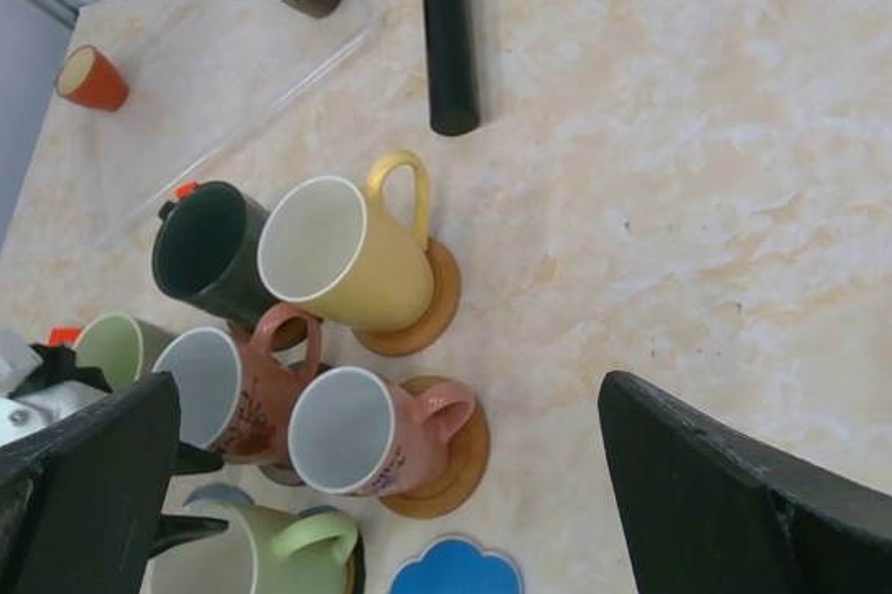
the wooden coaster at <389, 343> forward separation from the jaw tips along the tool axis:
0.208 m
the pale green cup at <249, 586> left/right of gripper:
left
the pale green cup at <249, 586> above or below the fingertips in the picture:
below
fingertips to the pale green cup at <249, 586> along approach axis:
0.048 m
